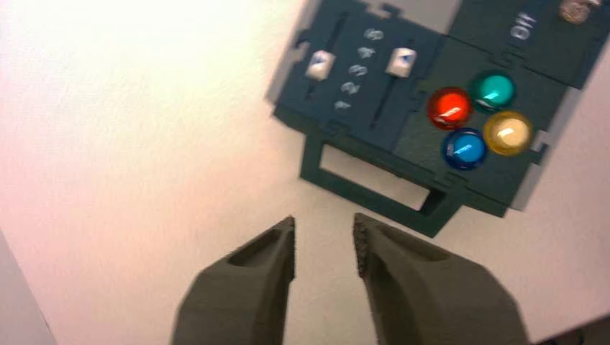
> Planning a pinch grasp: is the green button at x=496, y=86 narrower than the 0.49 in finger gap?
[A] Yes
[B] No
[B]
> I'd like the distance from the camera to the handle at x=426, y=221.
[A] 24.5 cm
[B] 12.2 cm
[A]
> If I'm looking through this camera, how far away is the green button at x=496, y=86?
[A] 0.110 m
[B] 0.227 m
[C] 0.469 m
[B]
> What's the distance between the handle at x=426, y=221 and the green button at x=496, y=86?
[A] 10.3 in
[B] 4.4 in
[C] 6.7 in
[B]
